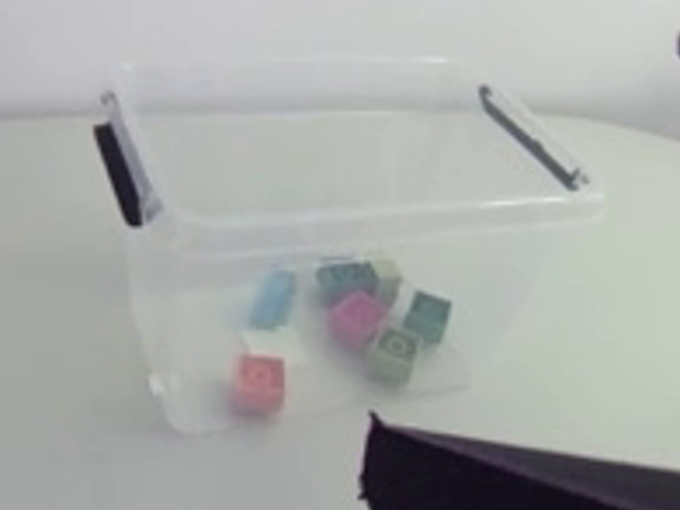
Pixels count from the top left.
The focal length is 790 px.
<question>Distance of pixel (116, 300) from the lens (centimetres)? Digits only.</question>
<answer>55.8</answer>
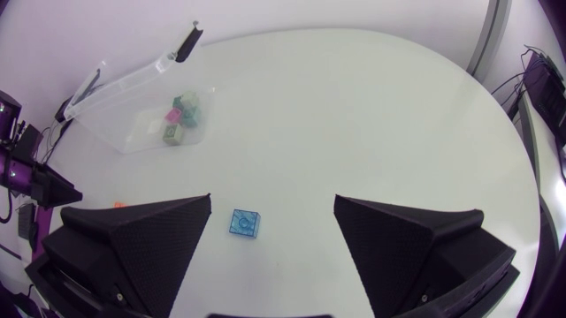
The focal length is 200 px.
<question>Distance of pixel (196, 165) from the lens (centimetres)? Digits only.</question>
<answer>31.9</answer>
